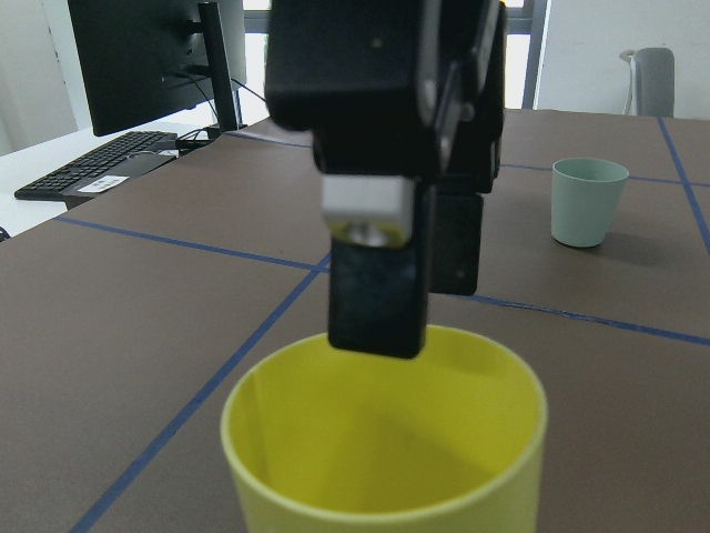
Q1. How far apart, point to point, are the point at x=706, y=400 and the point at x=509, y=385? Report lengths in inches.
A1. About 13.0 in apart.

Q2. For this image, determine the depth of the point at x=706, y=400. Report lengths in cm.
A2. Approximately 37.6 cm.

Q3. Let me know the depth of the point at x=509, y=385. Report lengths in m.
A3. I'd say 0.136 m.

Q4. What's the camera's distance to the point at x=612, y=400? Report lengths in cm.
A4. Somewhere near 38.0 cm.

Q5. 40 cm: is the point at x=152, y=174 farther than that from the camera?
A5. Yep

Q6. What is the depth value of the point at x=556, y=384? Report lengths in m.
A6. Roughly 0.395 m.

